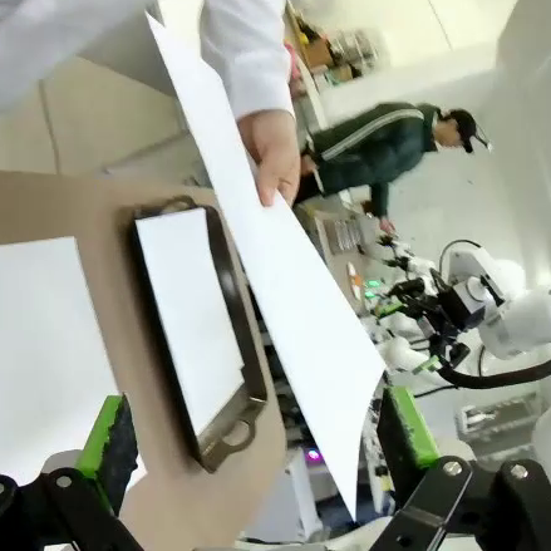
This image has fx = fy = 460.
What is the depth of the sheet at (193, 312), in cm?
72.3
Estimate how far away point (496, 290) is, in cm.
57.6
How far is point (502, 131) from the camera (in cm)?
354.5
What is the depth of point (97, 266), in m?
0.522
